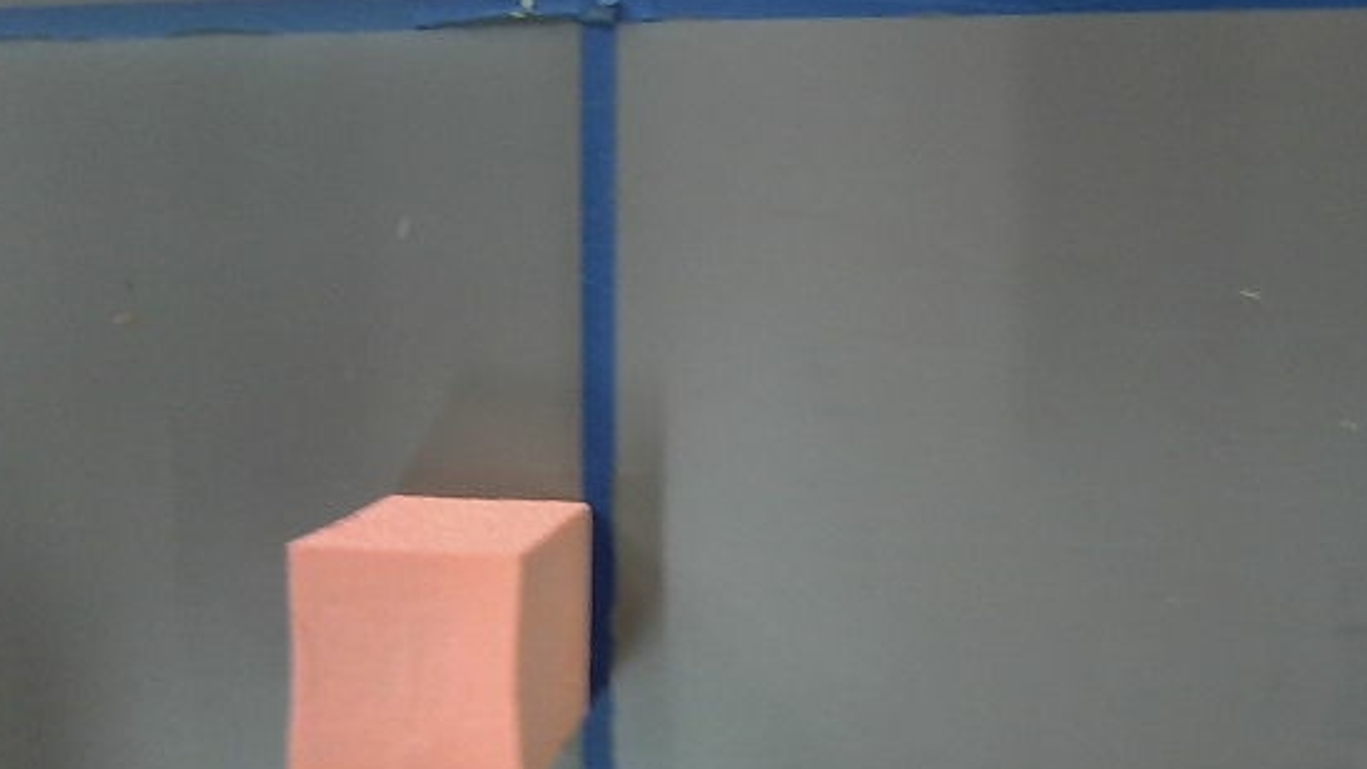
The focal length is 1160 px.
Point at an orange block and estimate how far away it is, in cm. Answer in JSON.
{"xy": [439, 608], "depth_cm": 27.3}
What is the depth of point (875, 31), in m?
0.305
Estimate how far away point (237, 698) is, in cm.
34.7
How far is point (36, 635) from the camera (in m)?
0.351
